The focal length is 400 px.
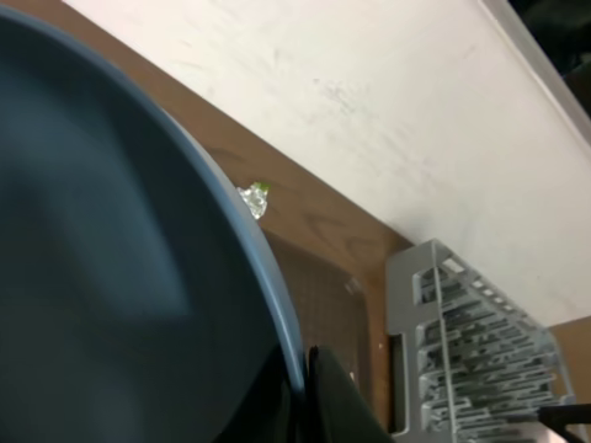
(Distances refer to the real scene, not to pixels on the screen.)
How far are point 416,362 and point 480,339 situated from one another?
0.29 m

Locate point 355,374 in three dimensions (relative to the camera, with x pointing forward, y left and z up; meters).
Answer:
(0.561, -0.084, -0.216)

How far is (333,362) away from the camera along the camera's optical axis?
8.0cm

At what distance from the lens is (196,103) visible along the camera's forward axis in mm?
596

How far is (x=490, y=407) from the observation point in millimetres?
705

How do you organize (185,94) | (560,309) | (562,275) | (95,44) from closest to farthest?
(95,44) < (185,94) < (562,275) < (560,309)

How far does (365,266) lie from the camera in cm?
70.1

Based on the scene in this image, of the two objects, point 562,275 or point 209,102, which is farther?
point 562,275

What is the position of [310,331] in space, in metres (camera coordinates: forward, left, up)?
(0.543, -0.021, -0.150)

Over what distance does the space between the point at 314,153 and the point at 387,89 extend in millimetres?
164

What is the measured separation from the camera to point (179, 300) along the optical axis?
11.6 cm

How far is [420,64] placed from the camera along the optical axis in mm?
541

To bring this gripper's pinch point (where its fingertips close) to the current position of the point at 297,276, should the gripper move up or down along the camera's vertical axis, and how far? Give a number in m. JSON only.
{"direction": "down", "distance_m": 0.044}

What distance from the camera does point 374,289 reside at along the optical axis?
0.69 m

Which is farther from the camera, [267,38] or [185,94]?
[185,94]

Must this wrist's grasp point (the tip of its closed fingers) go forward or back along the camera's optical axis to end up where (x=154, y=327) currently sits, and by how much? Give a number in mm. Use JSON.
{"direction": "forward", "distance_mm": 26}

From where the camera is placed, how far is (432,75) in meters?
0.55

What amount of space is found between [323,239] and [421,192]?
0.722 feet

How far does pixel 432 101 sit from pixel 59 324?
57.0cm

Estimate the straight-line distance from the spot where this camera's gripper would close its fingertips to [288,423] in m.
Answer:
0.03

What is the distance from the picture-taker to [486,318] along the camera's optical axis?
0.82m

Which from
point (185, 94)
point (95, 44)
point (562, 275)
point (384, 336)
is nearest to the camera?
point (95, 44)

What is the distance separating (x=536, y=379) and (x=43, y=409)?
977mm

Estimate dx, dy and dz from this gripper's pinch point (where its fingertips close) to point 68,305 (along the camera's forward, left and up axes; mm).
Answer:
(37, 76, 6)

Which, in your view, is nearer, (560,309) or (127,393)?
(127,393)

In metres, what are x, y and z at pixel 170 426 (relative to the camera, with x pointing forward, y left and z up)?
(0.125, 0.039, -0.064)

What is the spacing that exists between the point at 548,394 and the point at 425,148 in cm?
62.4
